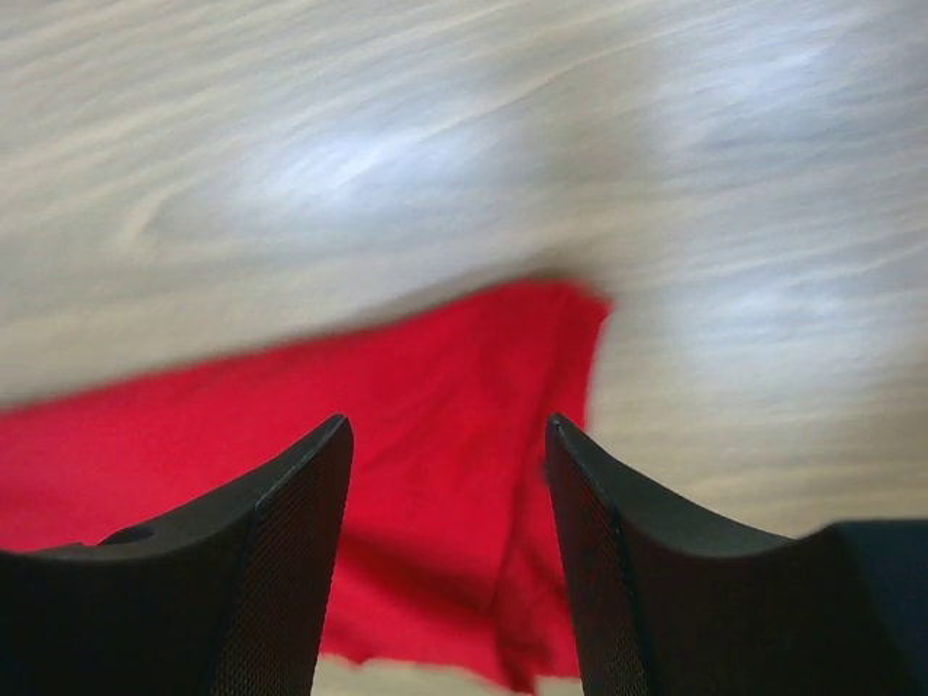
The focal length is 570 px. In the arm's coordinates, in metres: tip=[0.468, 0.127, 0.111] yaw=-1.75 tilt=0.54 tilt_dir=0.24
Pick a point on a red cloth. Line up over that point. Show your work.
Red cloth: at (450, 579)
Spot straight below the gripper: (508, 312)
Offset right in the image ≈ -0.029 m
Offset up in the image ≈ -0.152 m
Image right, in the arm's axes = (cos(yaw), sin(yaw)) = (cos(-1.75), sin(-1.75)) = (-0.178, -0.984)
Image up, in the arm's axes = (-sin(yaw), cos(yaw)) = (0.984, -0.178)
Move = offset right * image right + offset up * image up = -0.029 * (-0.178, -0.984) + (-0.152) * (0.984, -0.178) = (-0.144, 0.056) m
New position = tip + move = (0.468, 0.127) + (-0.144, 0.056) = (0.324, 0.183) m
Distance to move = sqrt((-0.144)^2 + 0.056^2) = 0.155 m
Lined up already (within 0.02 m)? 0.155 >= 0.02, so no
